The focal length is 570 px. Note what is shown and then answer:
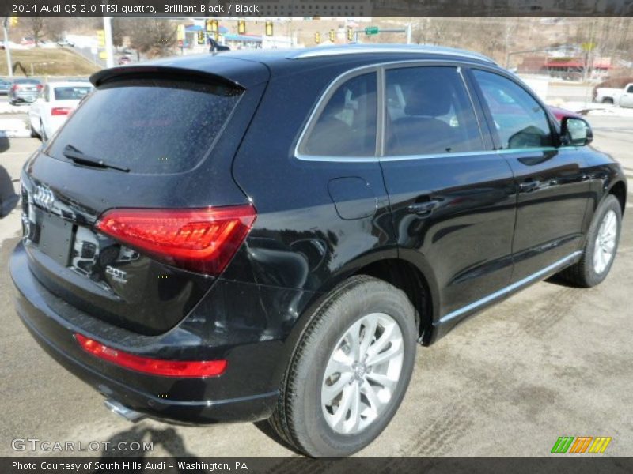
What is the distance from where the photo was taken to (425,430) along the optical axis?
2805 millimetres

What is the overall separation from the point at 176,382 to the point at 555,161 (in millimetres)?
2845

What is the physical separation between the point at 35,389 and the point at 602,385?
10.4ft

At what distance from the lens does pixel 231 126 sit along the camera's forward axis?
216 centimetres

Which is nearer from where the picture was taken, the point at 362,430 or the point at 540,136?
the point at 362,430

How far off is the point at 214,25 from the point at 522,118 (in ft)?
84.7

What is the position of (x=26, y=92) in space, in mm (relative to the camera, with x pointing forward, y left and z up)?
(25891, 13271, 6608)

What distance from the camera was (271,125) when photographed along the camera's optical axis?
7.34ft

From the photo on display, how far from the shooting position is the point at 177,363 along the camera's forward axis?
2.04 m

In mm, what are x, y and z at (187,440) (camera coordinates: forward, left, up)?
(2707, 619, -975)

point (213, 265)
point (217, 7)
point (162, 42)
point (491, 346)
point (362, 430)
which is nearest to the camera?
point (213, 265)

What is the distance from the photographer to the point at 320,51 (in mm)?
2652

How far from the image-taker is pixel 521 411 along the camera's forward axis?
2982 millimetres

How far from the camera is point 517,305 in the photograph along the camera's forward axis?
4.38 m

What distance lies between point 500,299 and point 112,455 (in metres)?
2.31

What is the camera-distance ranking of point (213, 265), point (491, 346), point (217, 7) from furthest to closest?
point (217, 7) → point (491, 346) → point (213, 265)

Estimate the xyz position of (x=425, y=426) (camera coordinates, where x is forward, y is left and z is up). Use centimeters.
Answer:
(284, -55, -95)

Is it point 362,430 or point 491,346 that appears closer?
point 362,430

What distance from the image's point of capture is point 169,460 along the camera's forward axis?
8.42 ft

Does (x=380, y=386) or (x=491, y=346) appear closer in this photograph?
(x=380, y=386)

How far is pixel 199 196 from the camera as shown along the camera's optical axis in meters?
2.02

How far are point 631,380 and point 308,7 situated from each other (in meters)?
38.9

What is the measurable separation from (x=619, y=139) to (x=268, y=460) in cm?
1804
